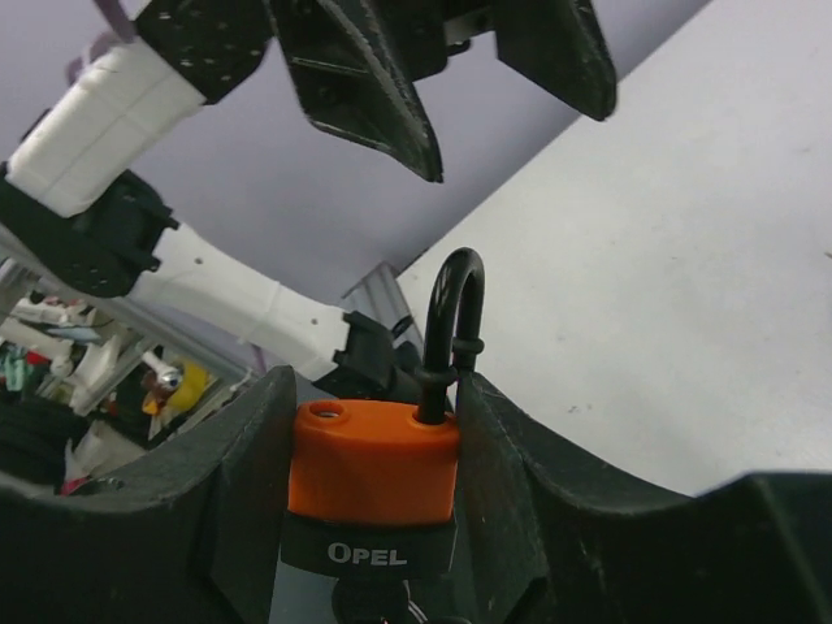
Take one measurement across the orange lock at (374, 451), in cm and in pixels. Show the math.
Actual span ≈ 3.2 cm
Edges: (368, 525), (379, 402)
Span in pixels = √((379 - 368)² + (525 - 402)²) = 123 px
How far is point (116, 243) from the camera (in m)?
0.450
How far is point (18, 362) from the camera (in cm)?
241.1
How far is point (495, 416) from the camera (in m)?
0.106
